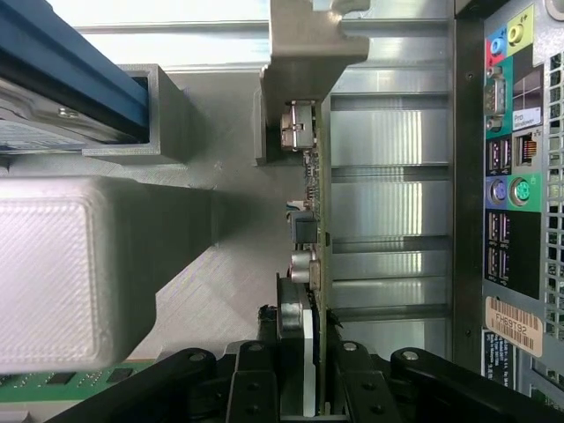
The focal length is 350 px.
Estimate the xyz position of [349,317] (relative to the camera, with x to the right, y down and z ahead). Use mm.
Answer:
(39, 59, 199)

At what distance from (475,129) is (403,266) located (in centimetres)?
8.2

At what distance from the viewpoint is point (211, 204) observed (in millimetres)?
186

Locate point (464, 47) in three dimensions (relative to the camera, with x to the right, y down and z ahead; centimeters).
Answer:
(9.3, -8.6, 17.5)

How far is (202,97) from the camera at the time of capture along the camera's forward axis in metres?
0.185

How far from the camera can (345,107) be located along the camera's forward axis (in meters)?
0.192

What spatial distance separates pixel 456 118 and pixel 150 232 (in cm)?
17.0

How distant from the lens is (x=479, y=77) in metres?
0.175

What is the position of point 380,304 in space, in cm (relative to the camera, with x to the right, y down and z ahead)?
(5.7, 5.1, 19.8)

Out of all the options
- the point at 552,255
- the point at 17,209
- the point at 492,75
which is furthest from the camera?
the point at 492,75

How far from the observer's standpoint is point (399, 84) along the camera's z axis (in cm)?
19.1

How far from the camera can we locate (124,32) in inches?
7.39

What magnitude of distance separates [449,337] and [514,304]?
1.71 inches

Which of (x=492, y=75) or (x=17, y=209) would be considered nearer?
(x=17, y=209)

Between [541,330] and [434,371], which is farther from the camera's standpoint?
[541,330]

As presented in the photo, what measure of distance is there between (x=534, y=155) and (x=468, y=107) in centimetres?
4.5

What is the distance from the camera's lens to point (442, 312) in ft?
0.650

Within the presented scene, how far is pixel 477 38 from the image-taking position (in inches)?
6.85

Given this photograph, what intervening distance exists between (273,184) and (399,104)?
0.273 ft

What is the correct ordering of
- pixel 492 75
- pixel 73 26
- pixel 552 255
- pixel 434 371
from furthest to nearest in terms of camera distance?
1. pixel 73 26
2. pixel 492 75
3. pixel 552 255
4. pixel 434 371

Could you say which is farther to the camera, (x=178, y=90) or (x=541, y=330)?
(x=178, y=90)

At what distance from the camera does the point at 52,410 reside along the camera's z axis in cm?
19.1

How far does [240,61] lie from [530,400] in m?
0.187
